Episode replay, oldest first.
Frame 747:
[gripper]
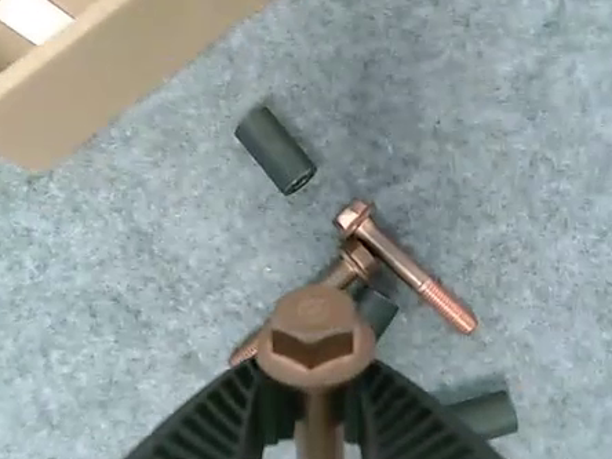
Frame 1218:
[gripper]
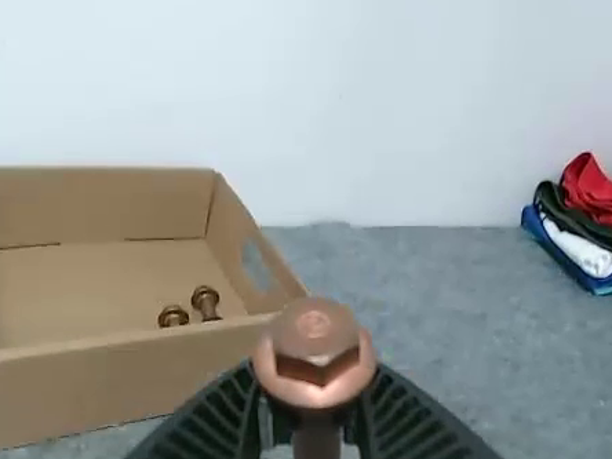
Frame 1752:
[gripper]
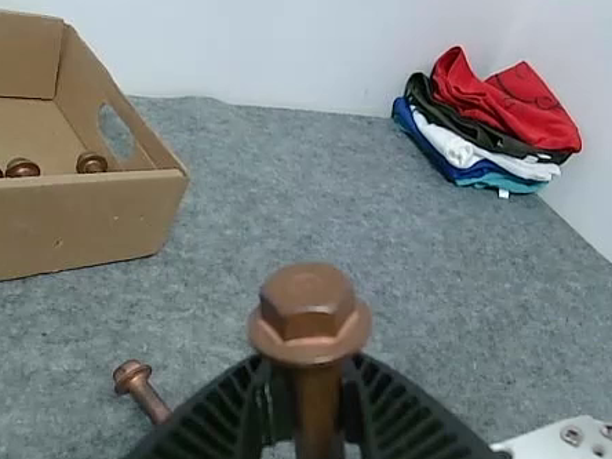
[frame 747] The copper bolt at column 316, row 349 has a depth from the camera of 12.2 cm.
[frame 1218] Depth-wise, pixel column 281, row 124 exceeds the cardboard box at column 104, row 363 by 23.2 cm.
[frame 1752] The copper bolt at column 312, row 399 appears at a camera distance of 12.0 cm.
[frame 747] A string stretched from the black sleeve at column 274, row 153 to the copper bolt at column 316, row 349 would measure 14.5 cm.
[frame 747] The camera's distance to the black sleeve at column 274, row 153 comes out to 25.6 cm.
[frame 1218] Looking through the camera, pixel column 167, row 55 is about 49.4 cm away.
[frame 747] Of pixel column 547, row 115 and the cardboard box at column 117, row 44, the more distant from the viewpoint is pixel column 547, row 115.
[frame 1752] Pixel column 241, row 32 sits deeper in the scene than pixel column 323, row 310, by 48.8 cm.
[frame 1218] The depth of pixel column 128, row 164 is 53.0 cm.
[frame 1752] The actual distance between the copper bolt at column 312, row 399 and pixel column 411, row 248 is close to 43.7 cm.
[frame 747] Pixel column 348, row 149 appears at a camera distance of 27.1 cm.
